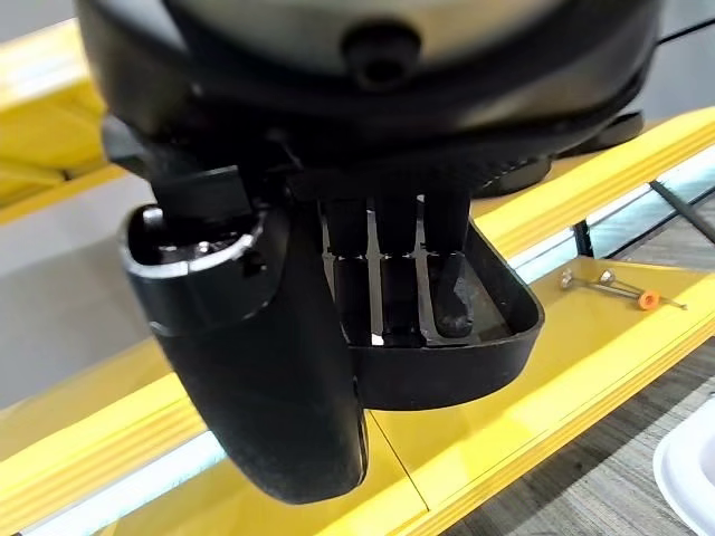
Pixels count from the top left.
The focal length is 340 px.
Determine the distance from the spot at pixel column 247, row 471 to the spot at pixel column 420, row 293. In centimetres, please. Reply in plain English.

I'd say 8.6cm.

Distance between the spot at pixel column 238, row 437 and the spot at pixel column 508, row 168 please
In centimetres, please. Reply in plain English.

roughly 7.5cm

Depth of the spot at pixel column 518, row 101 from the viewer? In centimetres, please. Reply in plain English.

The camera is 5.0cm from the spot at pixel column 518, row 101.

